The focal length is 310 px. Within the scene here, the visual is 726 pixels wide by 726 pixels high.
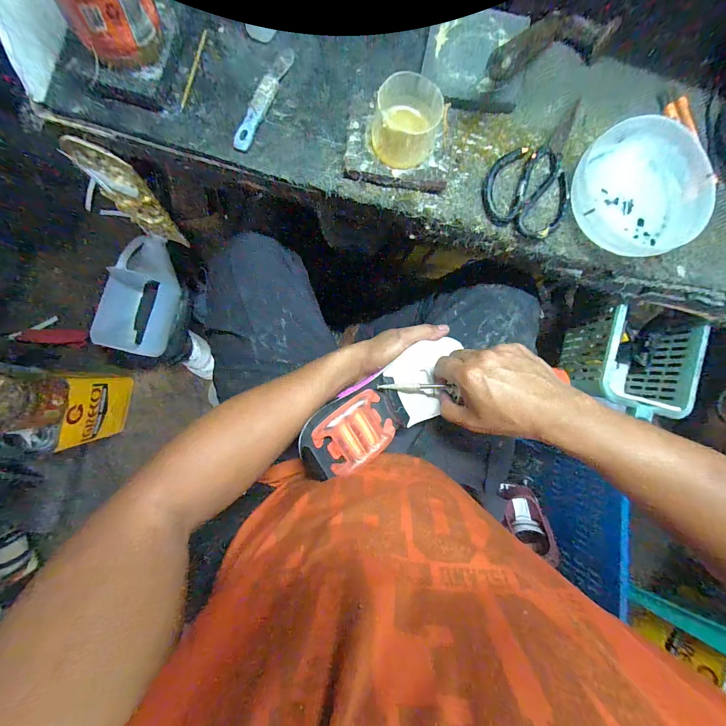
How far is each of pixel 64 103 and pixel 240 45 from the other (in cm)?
20.0

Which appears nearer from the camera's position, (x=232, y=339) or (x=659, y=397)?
(x=232, y=339)

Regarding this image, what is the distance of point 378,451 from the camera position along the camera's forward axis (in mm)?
354

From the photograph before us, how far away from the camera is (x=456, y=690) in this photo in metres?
0.165

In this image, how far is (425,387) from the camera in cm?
35.1

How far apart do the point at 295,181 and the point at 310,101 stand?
9.7cm

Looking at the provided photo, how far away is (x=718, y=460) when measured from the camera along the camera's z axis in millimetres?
247

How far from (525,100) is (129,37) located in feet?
1.413

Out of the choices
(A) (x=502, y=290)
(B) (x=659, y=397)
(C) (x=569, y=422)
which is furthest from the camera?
(B) (x=659, y=397)

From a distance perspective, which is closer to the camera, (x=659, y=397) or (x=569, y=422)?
(x=569, y=422)

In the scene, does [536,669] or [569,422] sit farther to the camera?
[569,422]

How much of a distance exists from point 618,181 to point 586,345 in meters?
0.262

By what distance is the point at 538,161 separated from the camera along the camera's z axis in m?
0.373

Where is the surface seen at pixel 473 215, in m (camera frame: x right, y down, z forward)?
(0.130, -0.173, 0.369)

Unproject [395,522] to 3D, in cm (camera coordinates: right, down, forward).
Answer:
(2.9, 13.9, 27.4)

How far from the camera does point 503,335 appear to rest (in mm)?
443

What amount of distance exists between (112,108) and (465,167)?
1.278ft

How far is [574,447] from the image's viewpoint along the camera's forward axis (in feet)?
0.927

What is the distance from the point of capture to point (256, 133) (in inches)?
13.80

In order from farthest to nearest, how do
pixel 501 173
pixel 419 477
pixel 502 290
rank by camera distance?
pixel 502 290 → pixel 501 173 → pixel 419 477

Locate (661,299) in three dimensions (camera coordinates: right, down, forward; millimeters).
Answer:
(399, -85, 422)

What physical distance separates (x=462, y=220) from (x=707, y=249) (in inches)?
12.54

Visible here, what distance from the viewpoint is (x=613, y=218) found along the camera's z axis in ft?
1.228
